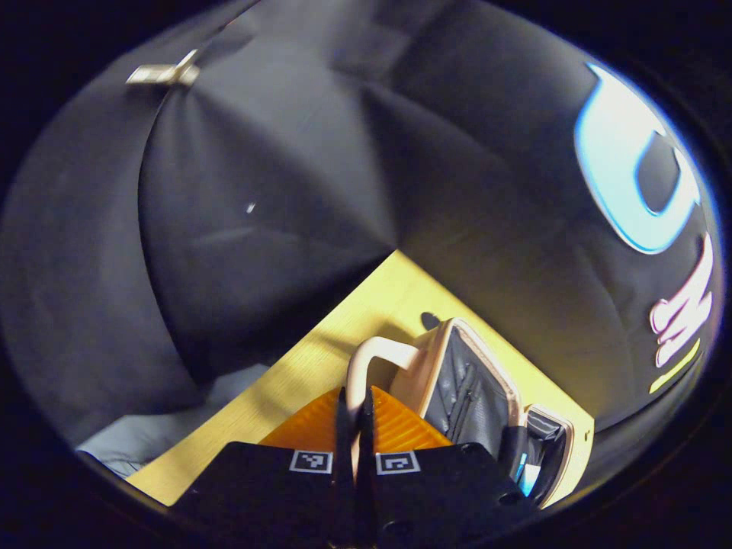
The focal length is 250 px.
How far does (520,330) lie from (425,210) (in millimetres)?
357

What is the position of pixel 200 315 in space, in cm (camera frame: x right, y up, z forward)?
(-35.5, -9.8, 44.0)

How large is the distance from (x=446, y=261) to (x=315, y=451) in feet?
1.46

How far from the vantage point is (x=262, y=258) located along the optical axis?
0.46 m

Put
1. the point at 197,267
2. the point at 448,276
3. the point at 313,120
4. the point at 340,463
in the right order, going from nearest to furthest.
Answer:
the point at 340,463 < the point at 313,120 < the point at 197,267 < the point at 448,276

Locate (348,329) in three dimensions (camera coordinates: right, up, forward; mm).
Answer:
(-24, -81, 318)

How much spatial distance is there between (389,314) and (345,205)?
22.5cm

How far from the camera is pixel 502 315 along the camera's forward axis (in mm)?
459

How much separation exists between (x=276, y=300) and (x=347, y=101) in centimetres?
47.8

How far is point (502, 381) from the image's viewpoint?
265 mm

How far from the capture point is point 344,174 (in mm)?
369

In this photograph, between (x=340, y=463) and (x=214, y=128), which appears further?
(x=214, y=128)

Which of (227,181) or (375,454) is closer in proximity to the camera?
(375,454)

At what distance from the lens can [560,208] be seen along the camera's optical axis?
252mm

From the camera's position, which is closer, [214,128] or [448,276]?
[214,128]

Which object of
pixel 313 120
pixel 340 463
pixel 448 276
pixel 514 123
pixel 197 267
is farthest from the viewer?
pixel 448 276

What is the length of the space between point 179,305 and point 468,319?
0.59 meters

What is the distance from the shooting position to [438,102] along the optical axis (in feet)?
0.80

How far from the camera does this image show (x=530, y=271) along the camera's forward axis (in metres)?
0.35

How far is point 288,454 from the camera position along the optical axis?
0.06m

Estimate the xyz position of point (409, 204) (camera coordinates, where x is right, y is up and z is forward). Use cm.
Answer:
(7.6, 13.7, 41.0)

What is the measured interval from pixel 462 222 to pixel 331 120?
273mm

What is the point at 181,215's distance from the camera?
0.29 meters
